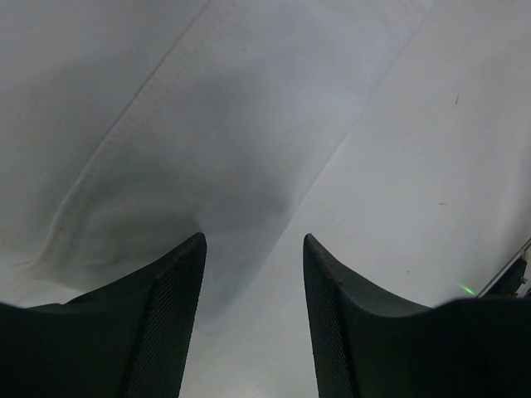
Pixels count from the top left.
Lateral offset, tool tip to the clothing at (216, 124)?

Left 0.016 m.

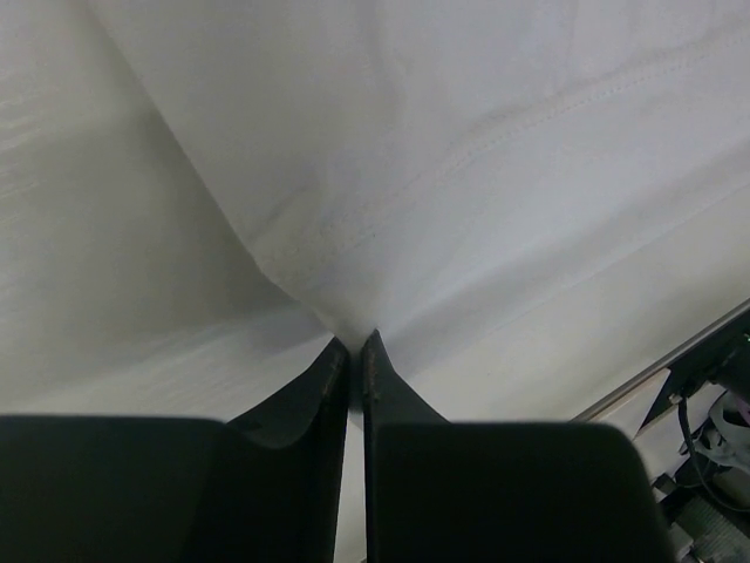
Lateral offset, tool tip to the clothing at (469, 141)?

Right 0.036 m.

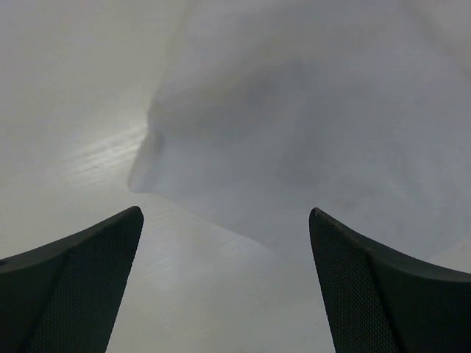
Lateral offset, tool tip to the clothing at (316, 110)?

Right 0.075 m.

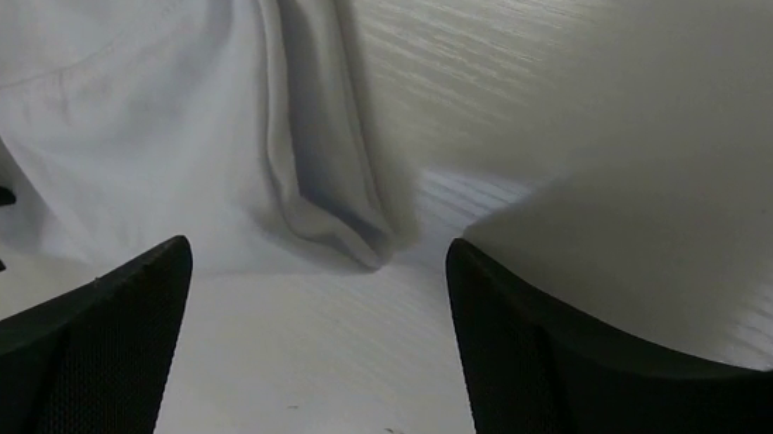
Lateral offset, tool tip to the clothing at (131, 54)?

Left 0.069 m.

